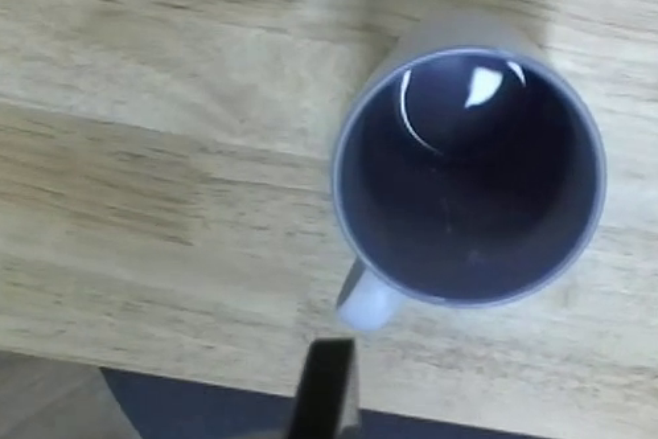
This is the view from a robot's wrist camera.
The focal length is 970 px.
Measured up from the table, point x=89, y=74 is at 0 centimetres.
